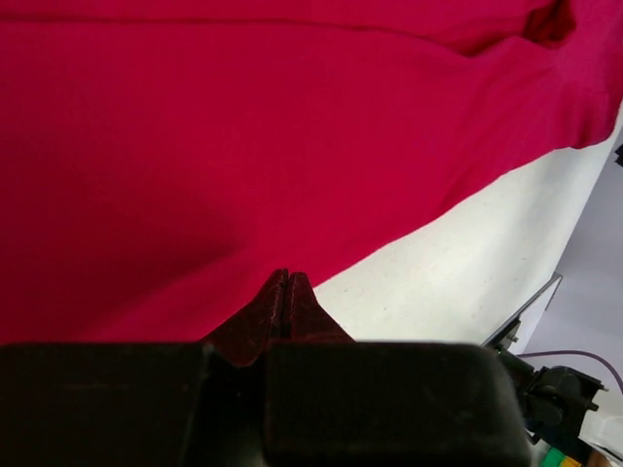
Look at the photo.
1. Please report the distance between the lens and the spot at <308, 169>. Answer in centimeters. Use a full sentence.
The distance from the camera to the spot at <308, 169> is 16.7 cm.
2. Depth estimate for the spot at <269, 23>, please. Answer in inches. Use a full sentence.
Along the camera's viewing axis, the spot at <269, 23> is 5.0 in out.
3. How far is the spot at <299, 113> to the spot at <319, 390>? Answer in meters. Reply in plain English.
Straight-line distance, the spot at <299, 113> to the spot at <319, 390>: 0.134 m.
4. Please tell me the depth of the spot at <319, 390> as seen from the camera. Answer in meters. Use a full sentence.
Looking through the camera, the spot at <319, 390> is about 0.032 m away.
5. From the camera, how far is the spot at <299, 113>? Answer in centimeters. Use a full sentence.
The depth of the spot at <299, 113> is 15.1 cm.
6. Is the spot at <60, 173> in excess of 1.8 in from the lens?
Yep.
